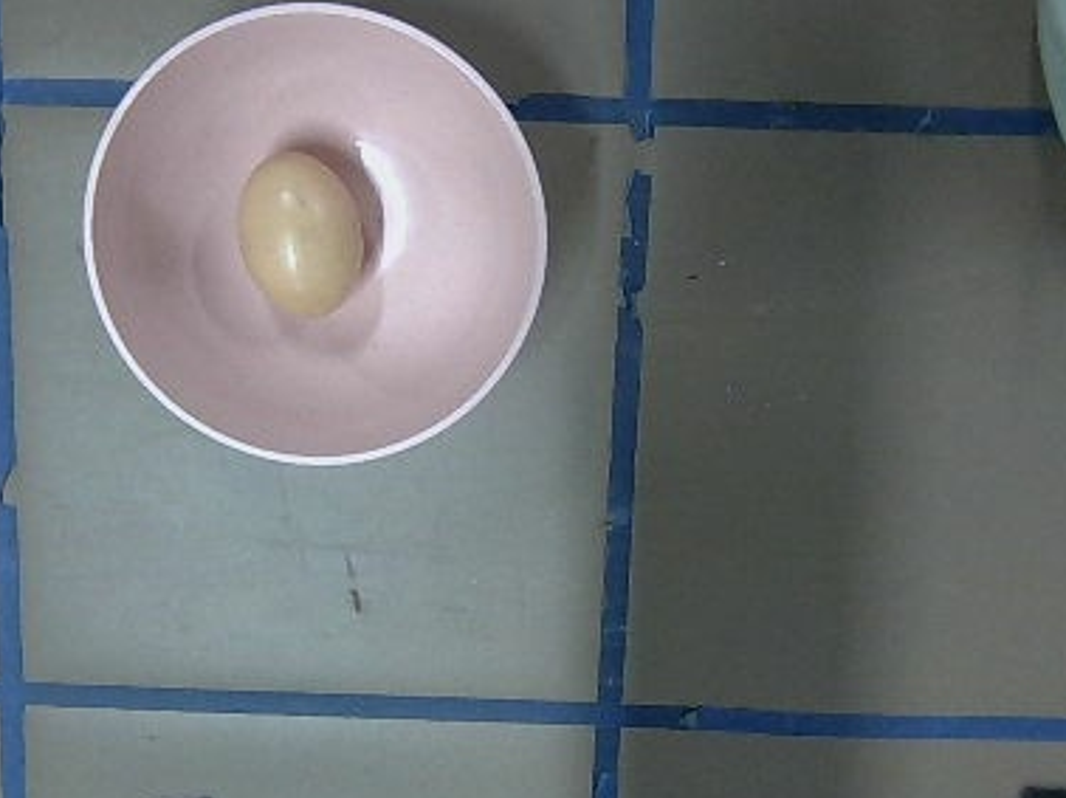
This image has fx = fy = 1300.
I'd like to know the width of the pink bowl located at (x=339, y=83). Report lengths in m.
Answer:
0.148 m
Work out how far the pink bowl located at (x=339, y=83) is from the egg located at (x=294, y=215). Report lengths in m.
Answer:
0.051 m
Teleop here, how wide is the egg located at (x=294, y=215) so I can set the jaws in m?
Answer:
0.042 m
